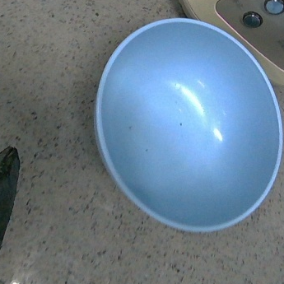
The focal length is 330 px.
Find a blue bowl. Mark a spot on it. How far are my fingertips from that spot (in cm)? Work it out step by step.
Where the fingertips would meet: at (154, 160), depth ≈ 10.2 cm
Blue bowl: at (190, 122), depth ≈ 26.3 cm
Forward = object depth - fingertip depth = 26.3 - 10.2 = 16.1 cm
Right of the fingertips ≈ 4.5 cm
Down from the fingertips ≈ -0.1 cm
Distance = sqrt(forward^2 + right^2 + down^2) = sqrt(16.1^2 + 4.5^2 + (-0.1)^2) = 16.7 cm
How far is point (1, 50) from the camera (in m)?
0.226
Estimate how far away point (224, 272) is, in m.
0.245
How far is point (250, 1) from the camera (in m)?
0.226
